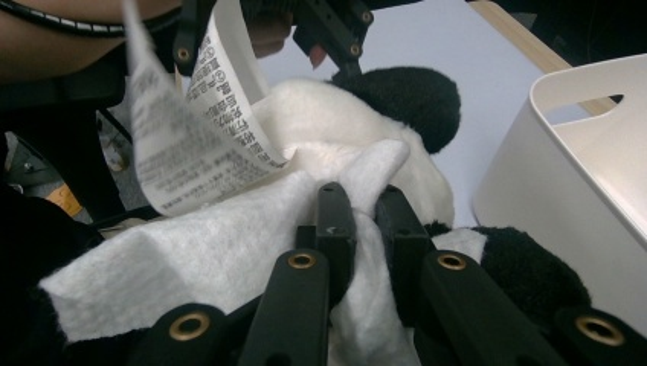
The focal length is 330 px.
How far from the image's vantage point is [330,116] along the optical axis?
0.143 m

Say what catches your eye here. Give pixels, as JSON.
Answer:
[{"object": "printed tag", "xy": [199, 115]}]

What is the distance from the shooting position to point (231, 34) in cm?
14.5

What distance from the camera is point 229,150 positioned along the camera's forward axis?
0.143 meters

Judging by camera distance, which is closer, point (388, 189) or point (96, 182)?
point (388, 189)

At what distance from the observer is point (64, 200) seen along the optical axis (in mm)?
1112

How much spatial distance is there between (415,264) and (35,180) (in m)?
1.532

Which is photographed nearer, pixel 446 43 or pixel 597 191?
pixel 597 191

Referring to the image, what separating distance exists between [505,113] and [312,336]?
0.463 m

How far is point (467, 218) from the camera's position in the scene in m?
0.340

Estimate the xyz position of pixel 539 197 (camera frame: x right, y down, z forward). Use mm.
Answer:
(155, 10, 236)

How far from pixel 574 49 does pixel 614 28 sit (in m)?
0.162

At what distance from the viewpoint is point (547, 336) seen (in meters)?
0.057

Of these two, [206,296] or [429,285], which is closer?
[429,285]

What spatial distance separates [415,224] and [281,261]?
3.4 centimetres

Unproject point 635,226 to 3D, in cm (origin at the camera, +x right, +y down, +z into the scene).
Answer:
(16.2, 2.3, 17.1)

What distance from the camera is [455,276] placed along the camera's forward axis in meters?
0.066

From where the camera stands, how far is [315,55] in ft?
0.685
